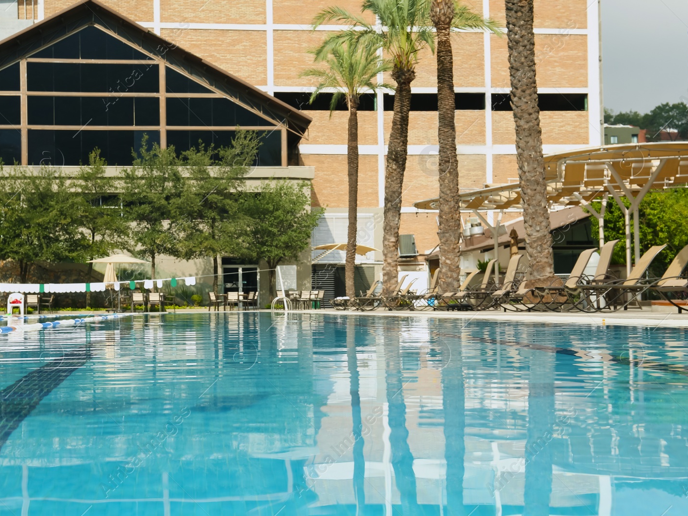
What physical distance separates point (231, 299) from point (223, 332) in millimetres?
20712

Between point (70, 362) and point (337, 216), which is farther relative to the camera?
point (337, 216)

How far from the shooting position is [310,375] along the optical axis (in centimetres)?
598

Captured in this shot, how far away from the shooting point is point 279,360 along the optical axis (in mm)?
7386

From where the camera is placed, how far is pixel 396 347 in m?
8.73

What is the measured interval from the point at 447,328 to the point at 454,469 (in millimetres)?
9781

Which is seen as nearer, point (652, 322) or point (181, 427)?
point (181, 427)

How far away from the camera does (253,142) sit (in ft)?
117

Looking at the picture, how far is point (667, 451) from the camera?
3128 millimetres

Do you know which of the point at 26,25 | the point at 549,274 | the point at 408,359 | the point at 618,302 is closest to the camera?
the point at 408,359

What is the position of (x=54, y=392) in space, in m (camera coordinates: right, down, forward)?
(-2.00, 0.93, 5.22)

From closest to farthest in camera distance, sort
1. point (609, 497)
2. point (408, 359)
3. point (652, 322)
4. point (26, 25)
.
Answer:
point (609, 497) < point (408, 359) < point (652, 322) < point (26, 25)

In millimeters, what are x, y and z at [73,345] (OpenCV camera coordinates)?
(-3546, 1146, 9902)

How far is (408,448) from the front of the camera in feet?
10.8

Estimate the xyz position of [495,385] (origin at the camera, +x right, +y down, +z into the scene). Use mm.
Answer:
(1028, 861, 5141)

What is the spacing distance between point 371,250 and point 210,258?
7.98m

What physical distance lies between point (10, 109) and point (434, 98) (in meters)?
22.9

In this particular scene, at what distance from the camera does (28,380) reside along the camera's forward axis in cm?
598

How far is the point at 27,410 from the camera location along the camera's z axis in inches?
176

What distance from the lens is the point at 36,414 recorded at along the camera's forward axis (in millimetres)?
4330

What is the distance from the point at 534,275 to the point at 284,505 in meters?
13.9

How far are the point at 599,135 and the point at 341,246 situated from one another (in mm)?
18439

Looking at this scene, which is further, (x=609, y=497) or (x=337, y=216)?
(x=337, y=216)
